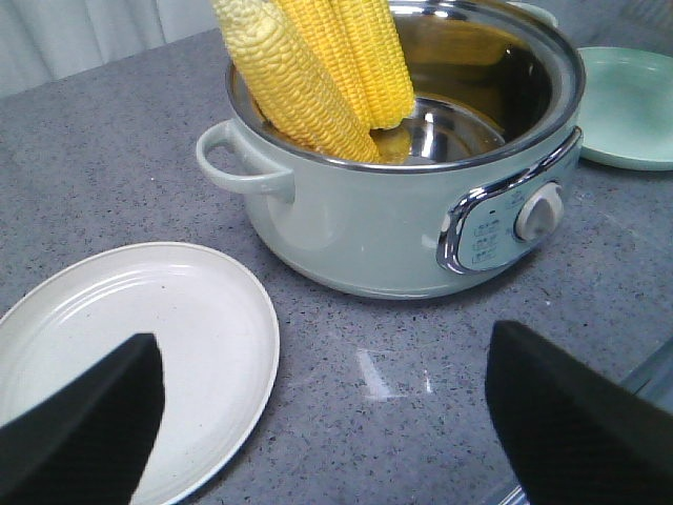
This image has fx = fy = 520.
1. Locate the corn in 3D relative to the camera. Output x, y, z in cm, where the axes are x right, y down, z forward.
(-1.7, -8.1, 30.4)
